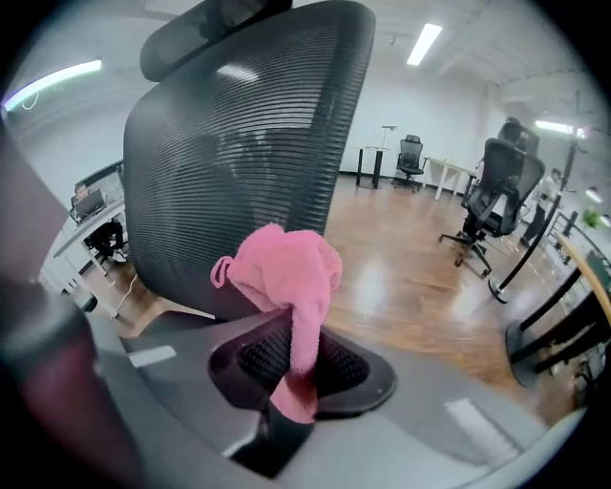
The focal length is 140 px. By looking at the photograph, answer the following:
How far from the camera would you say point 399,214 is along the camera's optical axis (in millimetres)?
1745

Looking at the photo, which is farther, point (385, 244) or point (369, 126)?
point (369, 126)

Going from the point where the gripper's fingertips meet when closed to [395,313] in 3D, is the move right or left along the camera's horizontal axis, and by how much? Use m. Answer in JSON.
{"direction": "right", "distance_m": 0.559}

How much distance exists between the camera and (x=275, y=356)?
74 mm

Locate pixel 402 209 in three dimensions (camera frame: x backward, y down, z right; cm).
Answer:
(-186.8, -45.5, 143.0)

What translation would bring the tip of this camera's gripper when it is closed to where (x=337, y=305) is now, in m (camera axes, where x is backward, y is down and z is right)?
(-0.723, 0.345, 0.204)

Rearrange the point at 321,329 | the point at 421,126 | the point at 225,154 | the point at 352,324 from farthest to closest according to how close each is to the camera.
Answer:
the point at 421,126 → the point at 352,324 → the point at 225,154 → the point at 321,329

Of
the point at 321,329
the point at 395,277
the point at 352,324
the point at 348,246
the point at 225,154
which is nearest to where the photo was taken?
the point at 321,329

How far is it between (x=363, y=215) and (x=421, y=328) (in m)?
1.378

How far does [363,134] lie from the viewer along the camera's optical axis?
261.6 centimetres

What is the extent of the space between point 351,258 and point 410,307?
1.841 feet

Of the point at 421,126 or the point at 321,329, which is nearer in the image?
the point at 321,329

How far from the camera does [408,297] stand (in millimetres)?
817

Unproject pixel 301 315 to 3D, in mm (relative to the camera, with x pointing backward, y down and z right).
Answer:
(-83, 47, -3)

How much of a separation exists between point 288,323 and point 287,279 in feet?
0.092

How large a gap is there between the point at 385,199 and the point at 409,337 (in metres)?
2.109

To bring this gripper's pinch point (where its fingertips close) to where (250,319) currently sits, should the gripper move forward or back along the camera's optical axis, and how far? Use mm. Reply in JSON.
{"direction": "back", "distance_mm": 34}

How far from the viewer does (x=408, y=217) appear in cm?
168.8

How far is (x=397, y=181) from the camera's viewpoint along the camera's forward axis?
2.940 metres

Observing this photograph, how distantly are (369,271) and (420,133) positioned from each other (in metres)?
3.407

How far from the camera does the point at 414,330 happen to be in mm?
638

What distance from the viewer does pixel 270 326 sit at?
72 mm

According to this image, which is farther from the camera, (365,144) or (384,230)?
(365,144)

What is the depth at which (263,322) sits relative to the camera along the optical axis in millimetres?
71

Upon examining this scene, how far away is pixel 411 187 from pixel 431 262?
8.195 feet

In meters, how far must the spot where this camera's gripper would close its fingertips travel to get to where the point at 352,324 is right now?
0.797

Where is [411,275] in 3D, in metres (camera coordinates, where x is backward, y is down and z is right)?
(-0.958, 0.274, 0.830)
